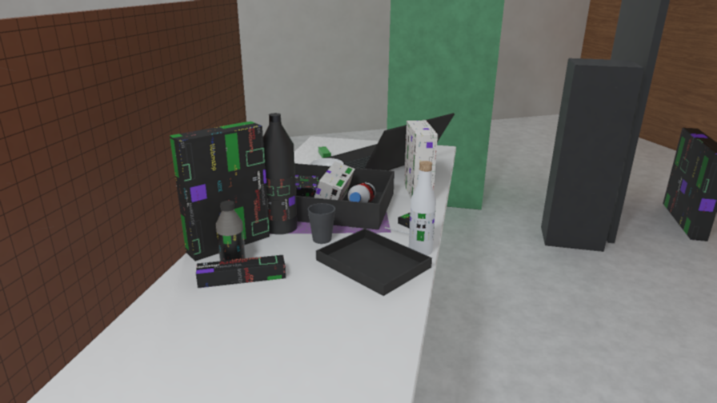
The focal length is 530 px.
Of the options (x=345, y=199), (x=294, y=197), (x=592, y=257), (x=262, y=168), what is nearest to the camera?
(x=262, y=168)

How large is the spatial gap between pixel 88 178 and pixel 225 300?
545 mm

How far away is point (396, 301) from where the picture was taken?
1115 millimetres

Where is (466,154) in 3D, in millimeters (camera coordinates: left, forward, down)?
(-596, 2915, -257)

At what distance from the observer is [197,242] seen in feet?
4.09

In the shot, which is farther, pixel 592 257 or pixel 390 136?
pixel 592 257

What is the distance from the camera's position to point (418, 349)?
97.6 centimetres

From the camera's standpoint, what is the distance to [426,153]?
60.07 inches

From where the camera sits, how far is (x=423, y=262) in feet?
3.98

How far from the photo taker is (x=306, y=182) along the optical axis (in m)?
1.57

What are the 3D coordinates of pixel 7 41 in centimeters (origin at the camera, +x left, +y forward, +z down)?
(71.9, 108.5, -32.7)

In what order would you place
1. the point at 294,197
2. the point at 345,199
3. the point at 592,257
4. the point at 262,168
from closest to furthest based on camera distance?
the point at 262,168 < the point at 294,197 < the point at 345,199 < the point at 592,257

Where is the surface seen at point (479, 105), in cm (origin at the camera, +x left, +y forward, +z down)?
(-64.0, 279.6, -50.9)

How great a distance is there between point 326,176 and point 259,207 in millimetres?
243

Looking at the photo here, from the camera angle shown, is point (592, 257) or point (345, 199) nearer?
point (345, 199)

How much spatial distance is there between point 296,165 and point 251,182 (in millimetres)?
403

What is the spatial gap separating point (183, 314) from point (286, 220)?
396 millimetres

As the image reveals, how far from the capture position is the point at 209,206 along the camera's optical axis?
1.24m

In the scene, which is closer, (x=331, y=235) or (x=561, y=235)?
(x=331, y=235)

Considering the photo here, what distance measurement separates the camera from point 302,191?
1.55 meters

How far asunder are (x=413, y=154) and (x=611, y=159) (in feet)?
4.26

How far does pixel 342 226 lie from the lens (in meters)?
1.44

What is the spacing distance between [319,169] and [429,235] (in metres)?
0.53
